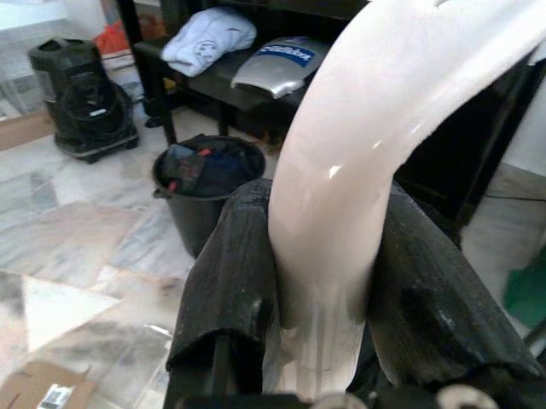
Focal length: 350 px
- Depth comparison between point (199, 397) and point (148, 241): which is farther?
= point (148, 241)
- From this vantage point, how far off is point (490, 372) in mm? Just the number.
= 69
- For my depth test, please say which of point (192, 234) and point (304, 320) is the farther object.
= point (192, 234)
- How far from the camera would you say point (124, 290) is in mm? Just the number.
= 905
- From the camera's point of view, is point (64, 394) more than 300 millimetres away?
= yes
